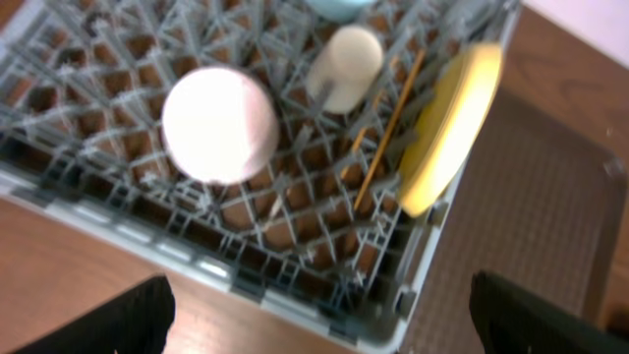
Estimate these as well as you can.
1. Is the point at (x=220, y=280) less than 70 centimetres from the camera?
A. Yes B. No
A. Yes
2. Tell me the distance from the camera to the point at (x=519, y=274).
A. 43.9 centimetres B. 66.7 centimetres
A. 43.9 centimetres
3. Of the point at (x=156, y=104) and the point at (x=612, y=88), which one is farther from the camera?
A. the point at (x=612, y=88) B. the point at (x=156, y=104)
A. the point at (x=612, y=88)
